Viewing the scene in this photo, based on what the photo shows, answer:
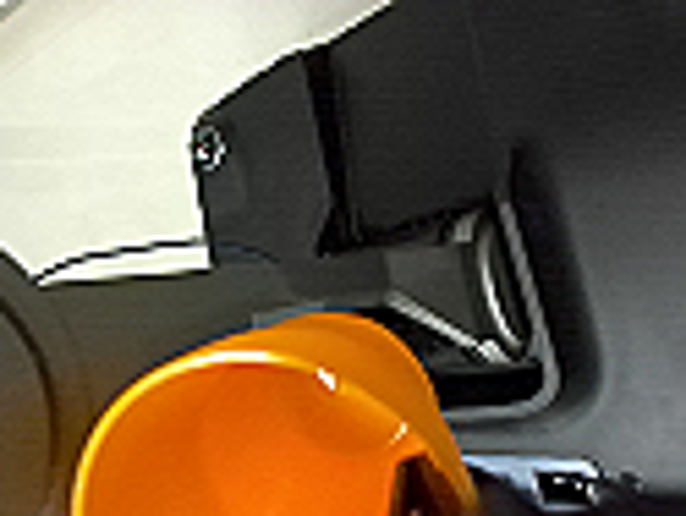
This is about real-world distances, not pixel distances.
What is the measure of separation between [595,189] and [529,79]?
0.345ft

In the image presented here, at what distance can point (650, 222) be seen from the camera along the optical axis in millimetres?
363

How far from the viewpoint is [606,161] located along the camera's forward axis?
375 millimetres

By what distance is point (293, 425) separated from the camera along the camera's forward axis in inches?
6.85

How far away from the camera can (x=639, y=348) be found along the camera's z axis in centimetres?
37.0

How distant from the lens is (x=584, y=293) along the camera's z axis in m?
0.385

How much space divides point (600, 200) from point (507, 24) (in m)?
0.166

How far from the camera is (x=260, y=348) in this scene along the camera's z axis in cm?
11.6

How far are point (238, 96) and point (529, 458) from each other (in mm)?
520

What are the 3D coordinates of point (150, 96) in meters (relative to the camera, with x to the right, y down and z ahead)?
(-0.434, -0.368, 1.139)

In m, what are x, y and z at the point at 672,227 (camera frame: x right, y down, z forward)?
(0.243, -0.022, 0.356)

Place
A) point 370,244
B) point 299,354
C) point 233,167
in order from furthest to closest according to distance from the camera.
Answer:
point 233,167 > point 370,244 > point 299,354

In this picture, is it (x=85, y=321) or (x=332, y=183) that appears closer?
(x=85, y=321)

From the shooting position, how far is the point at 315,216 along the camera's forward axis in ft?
1.850

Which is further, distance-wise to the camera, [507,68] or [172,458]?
[507,68]

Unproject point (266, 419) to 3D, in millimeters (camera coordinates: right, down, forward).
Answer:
(-26, 55, 169)

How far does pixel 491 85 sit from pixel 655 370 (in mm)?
263

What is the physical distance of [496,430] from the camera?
1.405 feet

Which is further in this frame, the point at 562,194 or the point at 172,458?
the point at 562,194

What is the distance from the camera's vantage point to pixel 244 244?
2.094ft

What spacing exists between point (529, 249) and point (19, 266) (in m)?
0.330

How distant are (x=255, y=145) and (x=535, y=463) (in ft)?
1.518

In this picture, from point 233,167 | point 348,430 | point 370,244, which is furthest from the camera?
point 233,167
